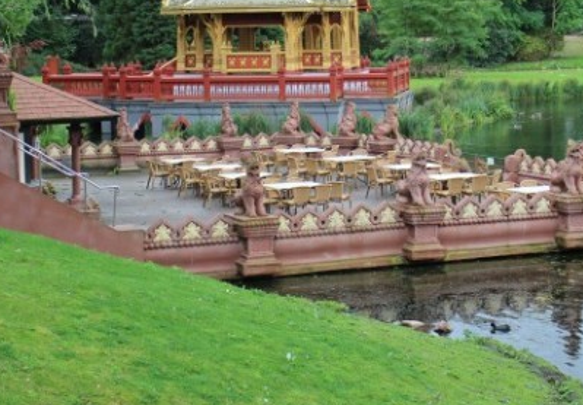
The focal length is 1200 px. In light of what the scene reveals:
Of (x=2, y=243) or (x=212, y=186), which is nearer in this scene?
(x=2, y=243)

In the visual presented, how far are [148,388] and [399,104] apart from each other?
1405 inches

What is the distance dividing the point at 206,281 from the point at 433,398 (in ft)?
17.5

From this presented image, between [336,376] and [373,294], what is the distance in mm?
8796

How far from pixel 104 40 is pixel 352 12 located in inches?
752

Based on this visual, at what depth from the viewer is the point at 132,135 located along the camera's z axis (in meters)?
35.4

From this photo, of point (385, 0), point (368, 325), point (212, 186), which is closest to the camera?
point (368, 325)

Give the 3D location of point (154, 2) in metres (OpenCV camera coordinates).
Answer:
(-6.83, -9.95, 59.28)

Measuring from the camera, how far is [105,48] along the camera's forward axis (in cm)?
6062

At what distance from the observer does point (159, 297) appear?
14804 millimetres

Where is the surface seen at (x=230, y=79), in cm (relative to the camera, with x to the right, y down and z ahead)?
(-217, -434, 4224)

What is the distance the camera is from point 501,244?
81.1 feet

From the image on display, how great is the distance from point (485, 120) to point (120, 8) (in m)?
19.1

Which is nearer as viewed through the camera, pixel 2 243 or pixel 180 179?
pixel 2 243

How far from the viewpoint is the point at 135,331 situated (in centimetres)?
1298

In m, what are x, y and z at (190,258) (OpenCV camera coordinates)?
(-1.88, 1.03, 22.28)

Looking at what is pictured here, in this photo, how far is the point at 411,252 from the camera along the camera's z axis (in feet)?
77.7

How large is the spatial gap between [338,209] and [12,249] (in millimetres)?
8438

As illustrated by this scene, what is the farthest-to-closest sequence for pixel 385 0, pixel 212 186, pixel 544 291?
pixel 385 0 > pixel 212 186 > pixel 544 291

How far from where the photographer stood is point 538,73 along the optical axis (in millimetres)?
72798

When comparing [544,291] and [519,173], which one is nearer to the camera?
[544,291]

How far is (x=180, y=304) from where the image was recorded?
14.6m

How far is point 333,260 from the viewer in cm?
2333
